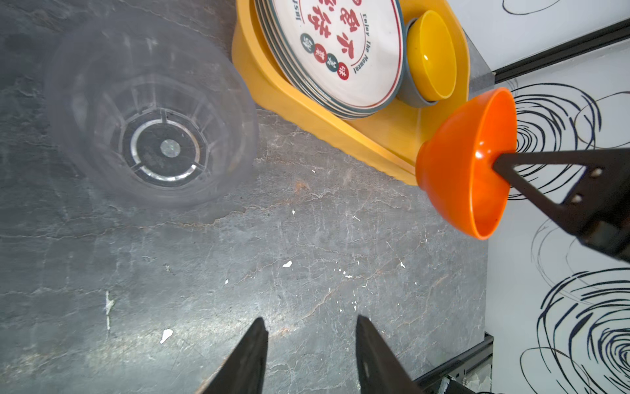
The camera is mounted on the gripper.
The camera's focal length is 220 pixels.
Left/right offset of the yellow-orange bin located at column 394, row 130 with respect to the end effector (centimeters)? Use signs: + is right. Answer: +13.6
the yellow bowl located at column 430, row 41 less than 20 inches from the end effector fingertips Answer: Yes
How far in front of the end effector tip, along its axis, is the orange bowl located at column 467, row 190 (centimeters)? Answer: 8.1
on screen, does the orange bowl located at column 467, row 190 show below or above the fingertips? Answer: Above
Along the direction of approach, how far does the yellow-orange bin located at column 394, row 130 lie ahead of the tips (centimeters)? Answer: 29.7
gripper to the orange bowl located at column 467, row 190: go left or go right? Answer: right
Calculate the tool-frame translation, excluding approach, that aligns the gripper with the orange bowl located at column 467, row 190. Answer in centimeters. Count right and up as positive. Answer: [+11.2, +2.3]
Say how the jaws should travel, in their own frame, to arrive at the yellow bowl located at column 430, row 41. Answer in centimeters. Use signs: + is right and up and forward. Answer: [+16.7, +13.5, +30.0]
